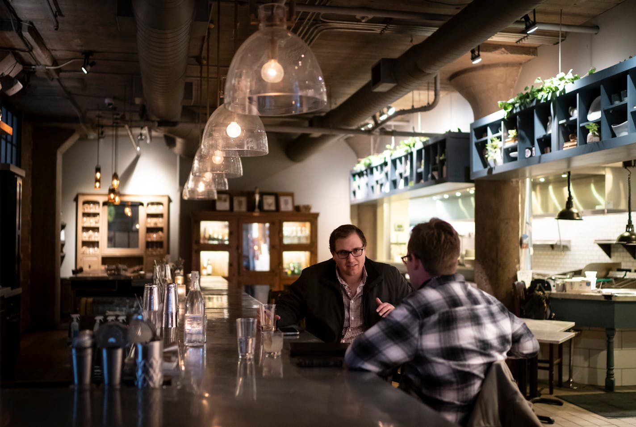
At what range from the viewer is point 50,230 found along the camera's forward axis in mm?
11102

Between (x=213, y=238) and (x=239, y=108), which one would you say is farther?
(x=213, y=238)

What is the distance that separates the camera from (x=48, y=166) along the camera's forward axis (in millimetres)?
11133

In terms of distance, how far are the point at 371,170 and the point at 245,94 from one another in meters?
9.74

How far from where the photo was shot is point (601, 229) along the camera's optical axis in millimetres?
9609

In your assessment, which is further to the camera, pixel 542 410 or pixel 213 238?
pixel 213 238

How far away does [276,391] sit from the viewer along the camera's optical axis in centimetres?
195

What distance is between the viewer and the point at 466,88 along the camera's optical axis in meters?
8.41

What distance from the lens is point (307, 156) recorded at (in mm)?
12352

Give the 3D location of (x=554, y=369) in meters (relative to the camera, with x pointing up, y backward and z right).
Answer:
(-1.74, -7.14, 2.64)

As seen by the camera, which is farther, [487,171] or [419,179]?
[419,179]

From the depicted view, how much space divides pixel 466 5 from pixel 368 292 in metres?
3.67

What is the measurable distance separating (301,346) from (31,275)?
9887mm

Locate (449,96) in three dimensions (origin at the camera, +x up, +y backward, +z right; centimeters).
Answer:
(191, -1041, 214)

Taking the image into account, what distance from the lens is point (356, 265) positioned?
11.6 feet

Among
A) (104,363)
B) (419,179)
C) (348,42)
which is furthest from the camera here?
(419,179)

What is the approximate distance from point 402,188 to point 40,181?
6209mm

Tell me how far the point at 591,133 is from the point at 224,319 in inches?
142

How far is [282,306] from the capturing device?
11.9ft

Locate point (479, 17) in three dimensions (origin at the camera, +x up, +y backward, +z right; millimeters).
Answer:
(1504, -4918, 1238)

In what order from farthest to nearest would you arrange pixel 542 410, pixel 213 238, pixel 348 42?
1. pixel 213 238
2. pixel 348 42
3. pixel 542 410

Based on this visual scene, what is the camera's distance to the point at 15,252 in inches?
280

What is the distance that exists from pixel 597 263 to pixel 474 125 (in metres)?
3.35
